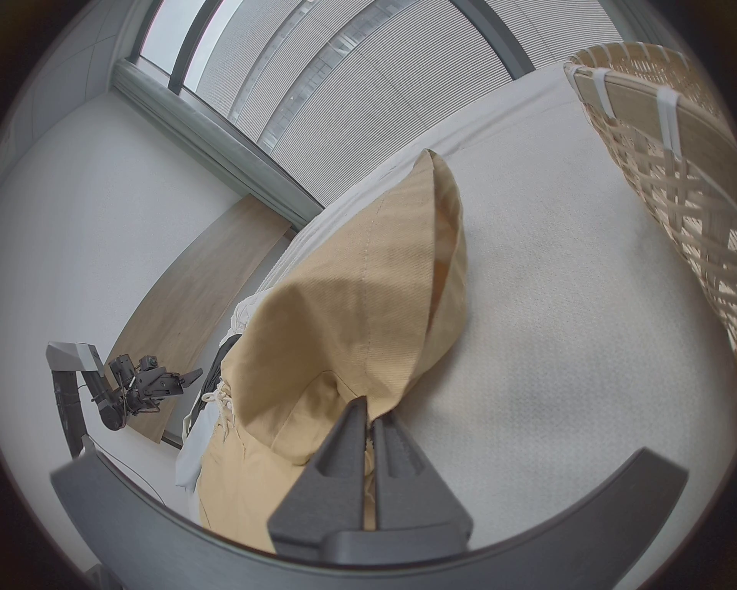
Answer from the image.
In camera coordinates, pixel (201, 279) has a depth of eighty-five centimetres.
Along the camera's viewing axis, pixel (215, 230) is ninety-six centimetres out.
The depth of pixel (227, 284) is ninety-five centimetres.
The distance from the camera to pixel (331, 148) is ninety-eight centimetres.
By my estimate, pixel (549, 343) is seven centimetres from the camera.
The z-distance from the camera to pixel (341, 120) is eighty-five centimetres.
In this image, the depth of pixel (223, 399) is roughly twenty-eight centimetres.
Between pixel (549, 343) and pixel (201, 279), the distance is one hundred twenty-four centimetres.
